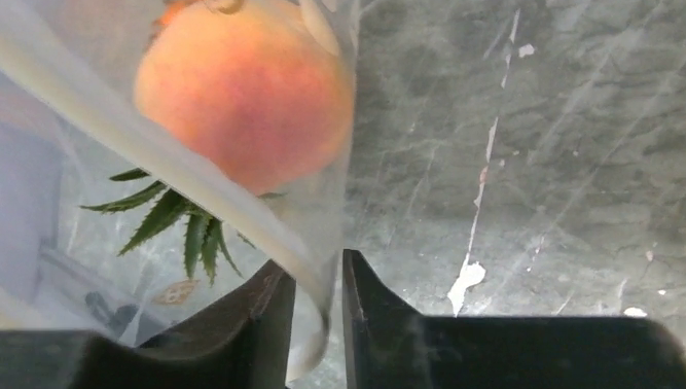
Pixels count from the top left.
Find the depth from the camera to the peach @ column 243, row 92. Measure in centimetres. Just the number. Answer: 14.0
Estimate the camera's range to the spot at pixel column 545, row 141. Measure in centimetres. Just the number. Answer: 23.5
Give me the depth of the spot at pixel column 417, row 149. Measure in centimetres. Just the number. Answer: 27.6
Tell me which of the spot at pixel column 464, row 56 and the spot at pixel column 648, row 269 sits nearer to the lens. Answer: spot at pixel column 648, row 269
